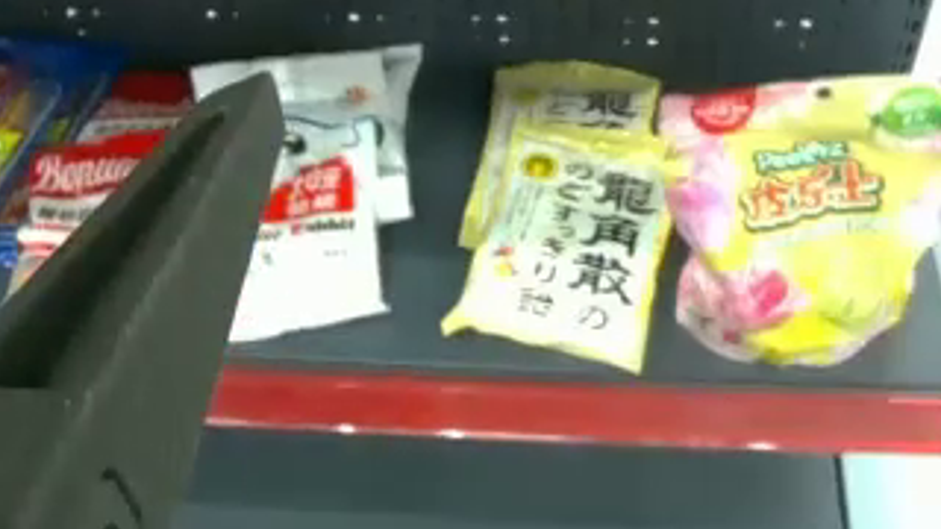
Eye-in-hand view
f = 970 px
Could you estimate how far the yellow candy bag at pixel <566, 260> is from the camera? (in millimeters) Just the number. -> 658
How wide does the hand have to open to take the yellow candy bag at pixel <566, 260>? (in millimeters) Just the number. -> 120
